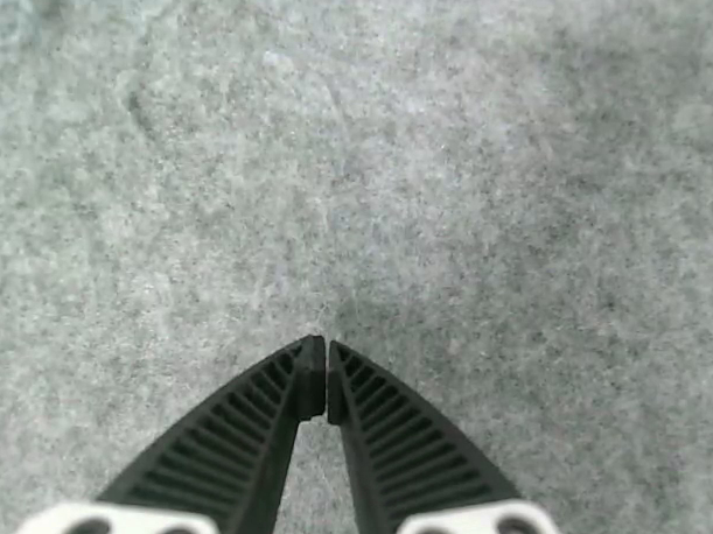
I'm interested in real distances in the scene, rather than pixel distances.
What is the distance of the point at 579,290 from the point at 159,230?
11.3 centimetres

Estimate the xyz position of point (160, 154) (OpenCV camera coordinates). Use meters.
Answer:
(-0.054, -0.031, 0.146)

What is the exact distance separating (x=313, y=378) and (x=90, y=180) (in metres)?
0.085

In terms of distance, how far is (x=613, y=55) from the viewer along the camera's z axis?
0.466 feet

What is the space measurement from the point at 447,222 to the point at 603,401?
60 mm

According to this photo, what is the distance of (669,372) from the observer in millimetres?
133

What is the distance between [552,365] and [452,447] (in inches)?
2.13

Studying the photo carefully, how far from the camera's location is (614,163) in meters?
0.139

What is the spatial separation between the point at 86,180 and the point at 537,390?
0.133m

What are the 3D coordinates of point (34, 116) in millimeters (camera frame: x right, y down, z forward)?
(-90, -42, 149)

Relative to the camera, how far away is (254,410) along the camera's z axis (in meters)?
0.102

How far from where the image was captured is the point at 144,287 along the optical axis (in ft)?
0.467

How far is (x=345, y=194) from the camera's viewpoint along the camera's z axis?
0.142m

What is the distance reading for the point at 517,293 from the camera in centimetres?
13.7

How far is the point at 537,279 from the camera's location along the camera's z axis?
5.41 inches

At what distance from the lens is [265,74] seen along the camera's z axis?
147 mm

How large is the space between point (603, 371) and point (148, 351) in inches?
4.67

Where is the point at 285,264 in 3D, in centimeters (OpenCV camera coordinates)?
(-1.9, -0.1, 14.1)
